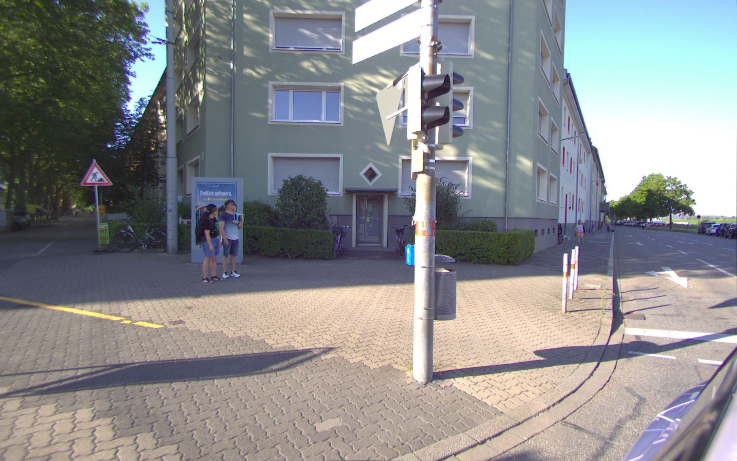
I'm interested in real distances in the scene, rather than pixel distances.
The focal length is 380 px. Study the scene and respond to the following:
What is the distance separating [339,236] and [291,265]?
10.4 ft

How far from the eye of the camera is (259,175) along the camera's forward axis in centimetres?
1607

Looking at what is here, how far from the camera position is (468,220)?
1368cm

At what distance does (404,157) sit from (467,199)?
10.4ft

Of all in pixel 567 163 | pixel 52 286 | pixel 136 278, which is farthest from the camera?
pixel 567 163

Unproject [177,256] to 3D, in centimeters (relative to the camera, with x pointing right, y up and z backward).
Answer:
(-584, -91, -1196)

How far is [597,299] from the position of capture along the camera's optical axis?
24.9 feet

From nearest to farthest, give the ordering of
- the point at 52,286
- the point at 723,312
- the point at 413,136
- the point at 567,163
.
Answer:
the point at 413,136 → the point at 723,312 → the point at 52,286 → the point at 567,163

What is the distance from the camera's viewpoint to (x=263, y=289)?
7.50 meters

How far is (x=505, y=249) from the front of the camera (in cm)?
1279

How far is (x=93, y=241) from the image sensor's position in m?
15.2

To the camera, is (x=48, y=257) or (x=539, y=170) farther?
(x=539, y=170)

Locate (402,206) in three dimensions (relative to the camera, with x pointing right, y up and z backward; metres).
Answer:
(1.66, 0.78, -16.27)

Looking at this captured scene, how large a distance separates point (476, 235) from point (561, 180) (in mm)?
17058

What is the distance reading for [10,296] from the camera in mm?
6388

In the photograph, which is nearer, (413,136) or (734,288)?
(413,136)

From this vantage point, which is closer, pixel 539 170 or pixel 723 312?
pixel 723 312

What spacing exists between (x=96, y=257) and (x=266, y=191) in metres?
6.57

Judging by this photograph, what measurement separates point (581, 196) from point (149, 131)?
1620 inches

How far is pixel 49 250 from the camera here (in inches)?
538

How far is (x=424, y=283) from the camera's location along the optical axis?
28.6 ft

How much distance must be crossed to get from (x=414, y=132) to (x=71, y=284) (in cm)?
769

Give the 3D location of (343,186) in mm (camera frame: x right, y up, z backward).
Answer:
(-859, 1632, -16189)
